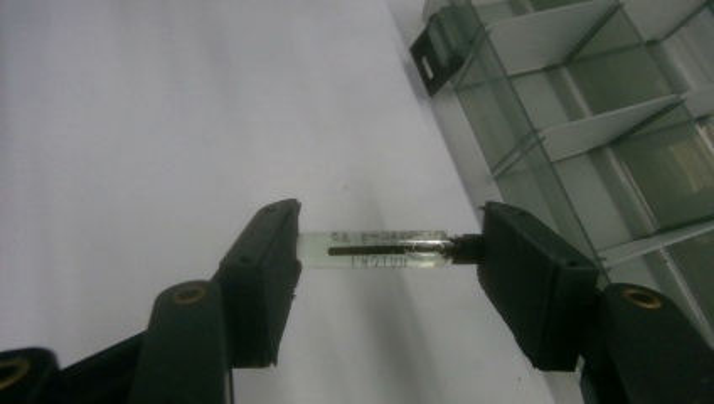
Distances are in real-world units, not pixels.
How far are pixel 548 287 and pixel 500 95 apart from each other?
0.306 ft

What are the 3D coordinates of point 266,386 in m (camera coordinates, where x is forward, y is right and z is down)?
(0.135, -0.033, 0.069)

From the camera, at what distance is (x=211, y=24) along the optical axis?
0.18 m

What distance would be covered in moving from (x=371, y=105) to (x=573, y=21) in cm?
9.3

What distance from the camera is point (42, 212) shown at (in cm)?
14.8

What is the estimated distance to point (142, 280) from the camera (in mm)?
143

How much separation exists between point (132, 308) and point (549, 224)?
15.9cm

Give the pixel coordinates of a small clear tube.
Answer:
[383,249]

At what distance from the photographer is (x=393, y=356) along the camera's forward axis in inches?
5.59

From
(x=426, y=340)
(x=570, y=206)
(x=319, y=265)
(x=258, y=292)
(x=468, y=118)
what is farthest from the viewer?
(x=468, y=118)

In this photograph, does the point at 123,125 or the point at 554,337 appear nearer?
the point at 554,337

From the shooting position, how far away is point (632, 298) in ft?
0.20

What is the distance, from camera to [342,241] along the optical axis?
3.48 inches

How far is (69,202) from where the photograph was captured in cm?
15.0

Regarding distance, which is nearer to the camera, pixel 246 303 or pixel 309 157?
pixel 246 303

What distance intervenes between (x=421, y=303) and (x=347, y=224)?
0.146 ft

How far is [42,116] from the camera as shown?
160 millimetres

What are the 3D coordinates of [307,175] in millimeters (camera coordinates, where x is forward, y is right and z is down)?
(161, -22, -11)
